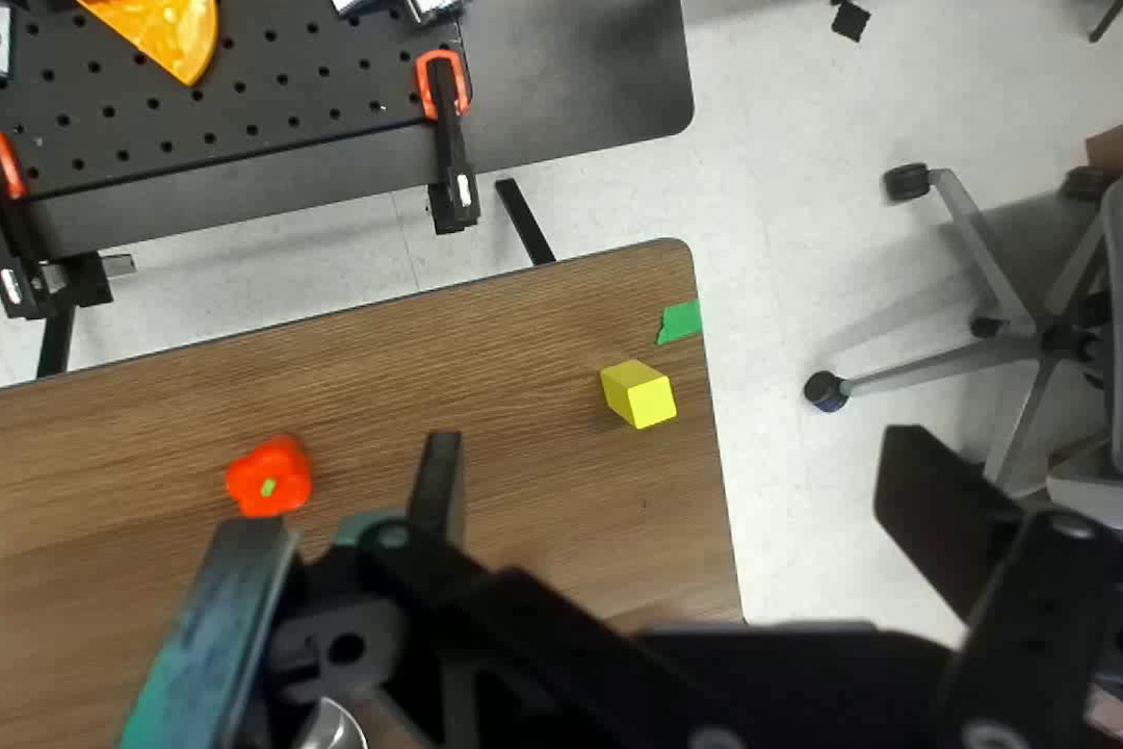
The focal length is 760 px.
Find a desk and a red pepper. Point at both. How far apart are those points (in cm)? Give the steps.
Desk: at (496, 375), depth ≈ 53.5 cm
Red pepper: at (269, 475), depth ≈ 44.4 cm
Offset across the image ≈ 14.0 cm
Depth offset = 53.5 − 44.4 = 9.1 cm
Distance = √(offset across the image² + depth offset²) = √(14.0² + 9.1²) = 16.7 cm
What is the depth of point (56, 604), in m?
0.50
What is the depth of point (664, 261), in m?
0.54
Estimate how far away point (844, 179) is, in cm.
136.1
